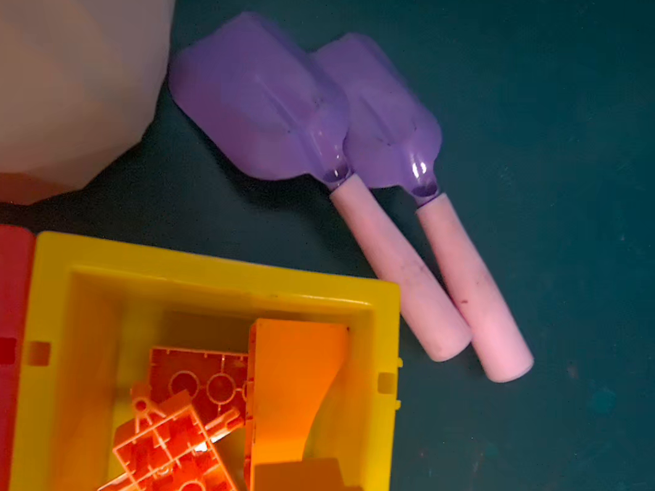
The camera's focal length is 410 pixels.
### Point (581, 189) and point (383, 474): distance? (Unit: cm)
24 centimeters or so.

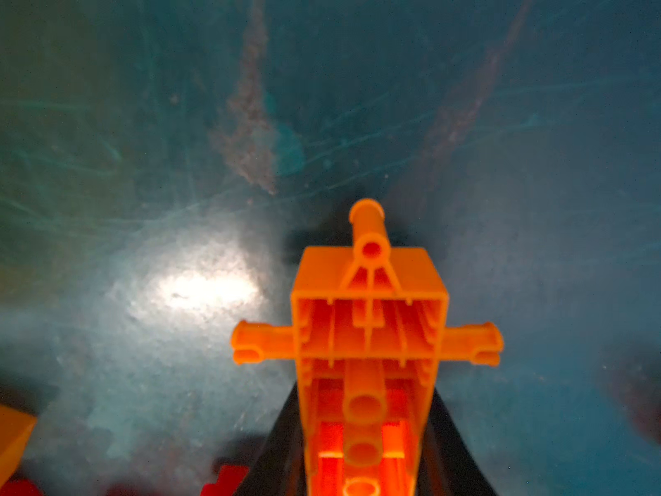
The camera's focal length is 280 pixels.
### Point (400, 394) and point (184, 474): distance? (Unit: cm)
10 centimeters or so.

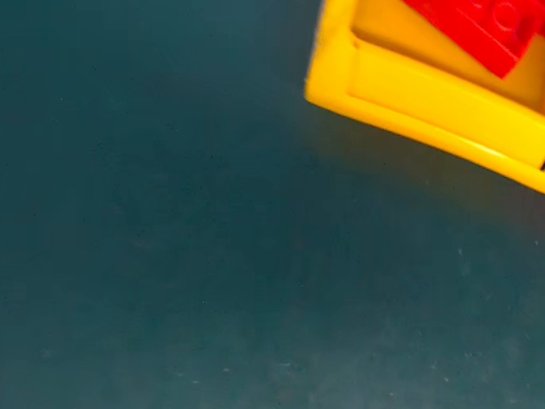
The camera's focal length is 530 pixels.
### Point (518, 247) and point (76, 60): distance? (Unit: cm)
20 centimeters or so.

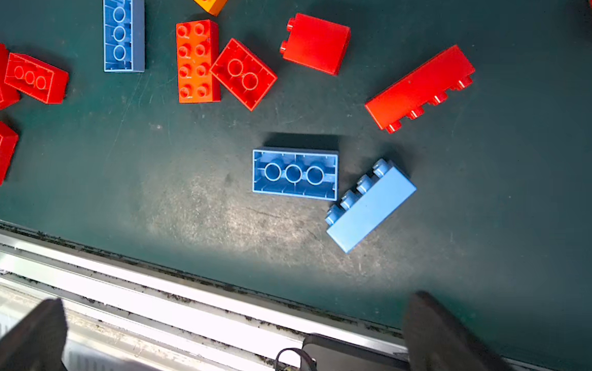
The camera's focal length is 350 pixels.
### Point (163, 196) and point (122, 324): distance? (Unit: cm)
13 centimeters or so.

